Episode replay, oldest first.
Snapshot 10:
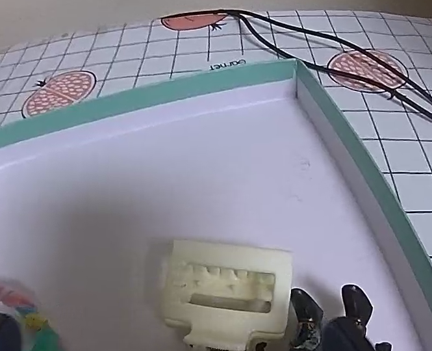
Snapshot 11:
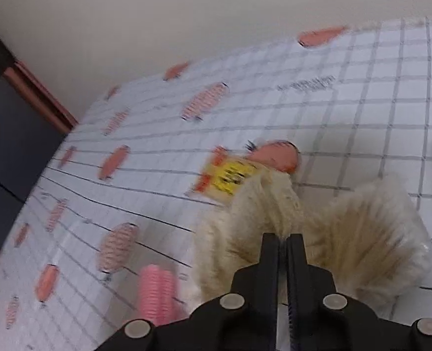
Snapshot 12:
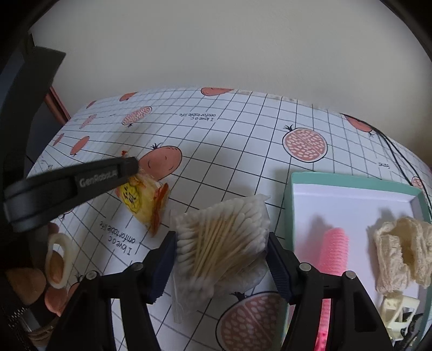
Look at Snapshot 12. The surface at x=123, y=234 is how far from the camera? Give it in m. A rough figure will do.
0.16 meters.
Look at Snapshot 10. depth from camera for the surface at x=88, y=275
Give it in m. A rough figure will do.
0.19 meters.
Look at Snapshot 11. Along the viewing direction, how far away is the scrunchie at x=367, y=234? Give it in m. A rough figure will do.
0.14 meters.
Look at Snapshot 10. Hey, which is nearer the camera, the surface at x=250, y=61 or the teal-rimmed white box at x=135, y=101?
The teal-rimmed white box at x=135, y=101.
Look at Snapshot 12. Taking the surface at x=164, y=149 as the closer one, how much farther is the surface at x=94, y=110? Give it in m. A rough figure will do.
0.19 meters.
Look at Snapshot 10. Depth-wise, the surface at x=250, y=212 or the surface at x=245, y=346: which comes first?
The surface at x=245, y=346.
